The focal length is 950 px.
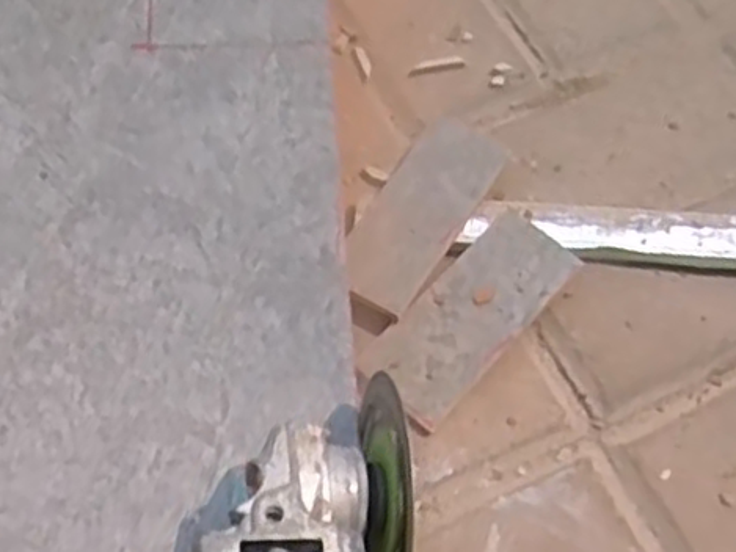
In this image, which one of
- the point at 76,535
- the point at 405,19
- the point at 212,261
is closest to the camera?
the point at 76,535

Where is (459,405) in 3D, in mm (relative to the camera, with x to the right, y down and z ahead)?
(50, 72, 532)

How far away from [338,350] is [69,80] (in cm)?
23.1

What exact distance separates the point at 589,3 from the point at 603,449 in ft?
1.089

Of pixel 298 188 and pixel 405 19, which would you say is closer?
pixel 298 188

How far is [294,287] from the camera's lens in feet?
1.548

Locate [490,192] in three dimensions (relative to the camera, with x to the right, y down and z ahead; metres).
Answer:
(0.076, -0.052, 0.599)

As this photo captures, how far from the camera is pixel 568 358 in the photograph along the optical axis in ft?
1.801

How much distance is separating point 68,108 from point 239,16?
116 mm

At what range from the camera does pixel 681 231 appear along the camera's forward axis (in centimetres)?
57.4

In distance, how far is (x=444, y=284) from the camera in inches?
21.69

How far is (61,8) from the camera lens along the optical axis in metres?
0.569

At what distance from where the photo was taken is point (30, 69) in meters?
0.544

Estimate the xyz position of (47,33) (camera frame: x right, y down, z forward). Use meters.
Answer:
(-0.190, -0.144, 0.559)

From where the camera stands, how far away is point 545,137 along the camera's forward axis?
2.072ft

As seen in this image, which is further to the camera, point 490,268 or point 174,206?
point 490,268

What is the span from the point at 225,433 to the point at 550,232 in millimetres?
240

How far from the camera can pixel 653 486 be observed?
0.514 metres

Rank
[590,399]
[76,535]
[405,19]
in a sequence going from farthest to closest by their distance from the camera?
[405,19]
[590,399]
[76,535]

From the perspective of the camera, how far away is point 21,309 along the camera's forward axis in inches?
18.30

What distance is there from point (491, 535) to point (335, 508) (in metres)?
0.159

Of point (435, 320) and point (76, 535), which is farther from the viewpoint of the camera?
point (435, 320)

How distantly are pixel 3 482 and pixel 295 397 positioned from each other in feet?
0.447
